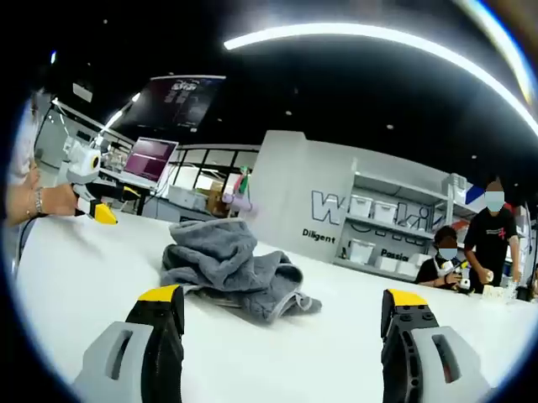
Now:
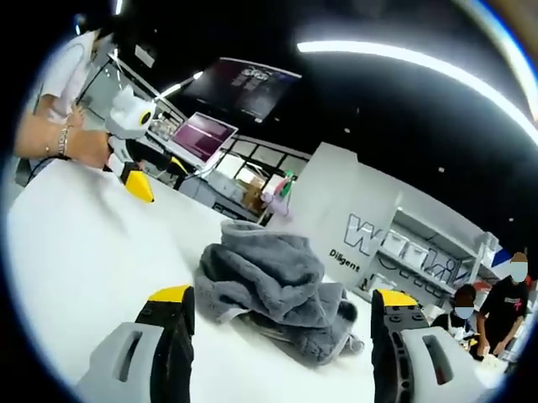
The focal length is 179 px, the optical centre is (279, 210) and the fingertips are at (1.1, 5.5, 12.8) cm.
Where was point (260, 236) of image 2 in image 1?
[199, 228]
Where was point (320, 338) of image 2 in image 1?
[262, 298]
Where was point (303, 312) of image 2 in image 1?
[238, 278]
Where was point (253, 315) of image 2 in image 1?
[206, 290]
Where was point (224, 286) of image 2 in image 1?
[176, 271]
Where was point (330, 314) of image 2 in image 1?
[265, 276]
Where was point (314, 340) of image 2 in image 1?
[257, 300]
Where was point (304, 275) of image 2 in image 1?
[234, 249]
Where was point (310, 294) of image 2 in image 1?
[240, 262]
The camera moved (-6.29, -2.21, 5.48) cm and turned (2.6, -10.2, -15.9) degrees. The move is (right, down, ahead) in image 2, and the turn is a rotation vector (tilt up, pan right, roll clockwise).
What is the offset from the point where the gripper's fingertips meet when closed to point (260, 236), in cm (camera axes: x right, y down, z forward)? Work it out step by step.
In image 1: (199, 228)
Lens distortion: too large to triangulate
Estimated depth ≈ 23.9 cm
Right of the camera ≈ -2.7 cm
Down from the camera ≈ 3.5 cm
Offset = (right, down, depth) − fingertips = (-2.7, 3.5, 23.9) − (1.1, 5.5, 12.8) = (-3.8, -2.0, 11.1) cm
Between the fingers? no
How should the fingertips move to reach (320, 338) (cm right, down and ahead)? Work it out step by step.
In image 1: (262, 298)
Lens distortion: too large to triangulate
Estimated depth ≈ 15.6 cm
Right of the camera ≈ 4.5 cm
Down from the camera ≈ 14.2 cm
Offset = (right, down, depth) − fingertips = (4.5, 14.2, 15.6) − (1.1, 5.5, 12.8) = (3.4, 8.7, 2.8) cm
Between the fingers? no
